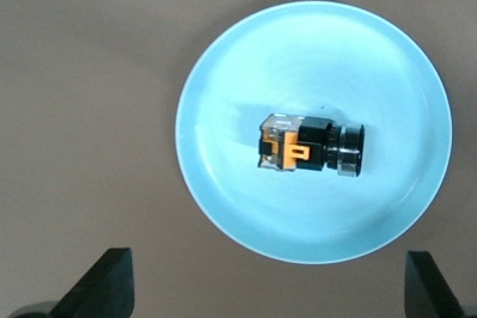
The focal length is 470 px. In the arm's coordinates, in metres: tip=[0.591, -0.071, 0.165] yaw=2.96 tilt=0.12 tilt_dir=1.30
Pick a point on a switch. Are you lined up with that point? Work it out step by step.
Switch: pixel (309, 148)
Spot straight below the gripper: (283, 154)
Gap right in the picture ~ 0.017 m
Gap up in the picture ~ 0.004 m
Picture right, in the arm's axes = (cos(yaw), sin(yaw)) = (cos(2.96), sin(2.96)) = (-0.984, 0.181)
Picture up, in the arm's axes = (-sin(yaw), cos(yaw)) = (-0.181, -0.984)
Move = gap right * picture right + gap up * picture up = 0.017 * (-0.984, 0.181) + 0.004 * (-0.181, -0.984) = (-0.017, -0.001) m
New position = tip + move = (0.591, -0.071) + (-0.017, -0.001) = (0.574, -0.072) m
Length of the move = sqrt((-0.017)**2 + (-0.001)**2) = 0.017 m
Lined up (within 0.02 m)? 0.017 < 0.02, so yes
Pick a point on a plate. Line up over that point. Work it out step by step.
Plate: pixel (306, 60)
Spot straight below the gripper: (283, 154)
Gap right in the picture ~ 0.016 m
Gap up in the picture ~ 0.056 m
Picture right, in the arm's axes = (cos(yaw), sin(yaw)) = (cos(2.96), sin(2.96)) = (-0.984, 0.181)
Picture up, in the arm's axes = (-sin(yaw), cos(yaw)) = (-0.181, -0.984)
Move = gap right * picture right + gap up * picture up = 0.016 * (-0.984, 0.181) + 0.056 * (-0.181, -0.984) = (-0.026, -0.052) m
New position = tip + move = (0.591, -0.071) + (-0.026, -0.052) = (0.565, -0.123) m
Length of the move = sqrt((-0.026)**2 + (-0.052)**2) = 0.058 m
Lined up before the move (within 0.02 m)? 0.058 >= 0.02, so no
